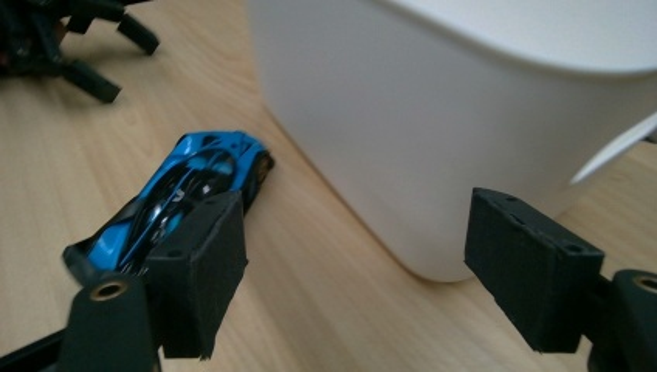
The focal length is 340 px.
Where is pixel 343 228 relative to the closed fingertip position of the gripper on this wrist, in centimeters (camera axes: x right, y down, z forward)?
(0.2, 2.3, 11.8)

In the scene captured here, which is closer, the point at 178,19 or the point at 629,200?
the point at 629,200

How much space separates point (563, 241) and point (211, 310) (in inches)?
3.00

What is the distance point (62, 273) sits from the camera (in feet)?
0.660

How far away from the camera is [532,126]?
0.357 ft

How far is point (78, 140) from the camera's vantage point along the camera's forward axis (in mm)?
279

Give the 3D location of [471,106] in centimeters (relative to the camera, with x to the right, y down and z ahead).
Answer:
(5.0, -2.7, 11.6)

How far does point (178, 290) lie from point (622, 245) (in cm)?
28.5

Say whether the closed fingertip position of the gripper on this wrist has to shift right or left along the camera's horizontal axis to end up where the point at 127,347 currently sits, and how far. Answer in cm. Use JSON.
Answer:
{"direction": "left", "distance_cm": 3.9}

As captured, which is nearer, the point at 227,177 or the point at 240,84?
the point at 227,177

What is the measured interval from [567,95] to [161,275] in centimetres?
11.6

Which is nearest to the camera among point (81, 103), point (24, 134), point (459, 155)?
point (459, 155)

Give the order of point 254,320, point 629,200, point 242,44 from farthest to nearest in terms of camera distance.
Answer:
point 242,44
point 629,200
point 254,320

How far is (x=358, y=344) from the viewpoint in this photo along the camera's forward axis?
7.15 inches

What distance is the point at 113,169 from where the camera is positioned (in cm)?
25.9

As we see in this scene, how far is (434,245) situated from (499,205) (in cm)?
9.3

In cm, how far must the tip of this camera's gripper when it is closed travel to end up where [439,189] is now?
5.3

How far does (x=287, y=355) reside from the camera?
0.177 m

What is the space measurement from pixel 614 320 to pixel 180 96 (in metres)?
0.346

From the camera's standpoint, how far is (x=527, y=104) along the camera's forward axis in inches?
4.09

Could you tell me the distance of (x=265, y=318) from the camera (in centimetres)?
18.9

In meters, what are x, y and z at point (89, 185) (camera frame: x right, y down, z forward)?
(-0.177, 0.000, 0.248)

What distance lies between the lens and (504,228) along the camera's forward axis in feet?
0.269

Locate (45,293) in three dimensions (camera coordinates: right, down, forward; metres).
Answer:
(-0.163, 0.062, 0.193)

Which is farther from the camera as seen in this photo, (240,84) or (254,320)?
(240,84)

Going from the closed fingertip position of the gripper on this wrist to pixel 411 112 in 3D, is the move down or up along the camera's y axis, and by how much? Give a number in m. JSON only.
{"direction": "up", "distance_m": 0.037}

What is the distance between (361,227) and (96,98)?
0.266 metres
